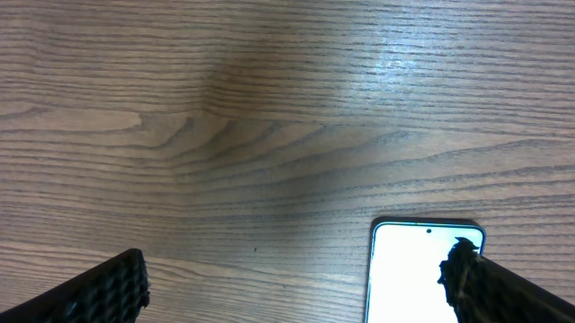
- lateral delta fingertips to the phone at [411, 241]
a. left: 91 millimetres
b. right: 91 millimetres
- b
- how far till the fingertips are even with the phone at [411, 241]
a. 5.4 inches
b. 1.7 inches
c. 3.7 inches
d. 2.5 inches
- c
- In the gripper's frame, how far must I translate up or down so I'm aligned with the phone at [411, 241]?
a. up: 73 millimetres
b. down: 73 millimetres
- b
